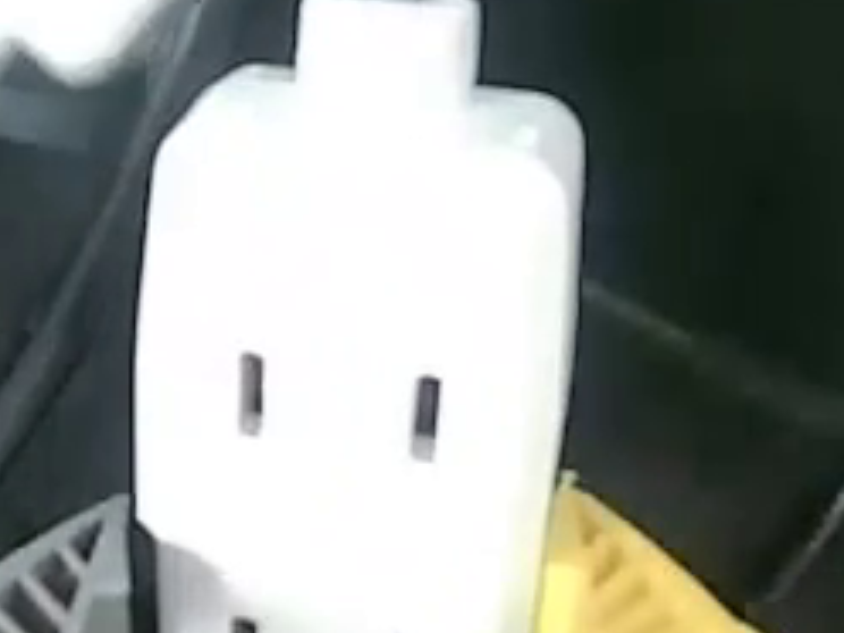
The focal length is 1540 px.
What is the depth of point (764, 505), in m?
0.135
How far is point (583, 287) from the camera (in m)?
0.134
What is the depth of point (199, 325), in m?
0.109
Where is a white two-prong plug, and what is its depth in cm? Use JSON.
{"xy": [365, 212], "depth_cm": 10.3}
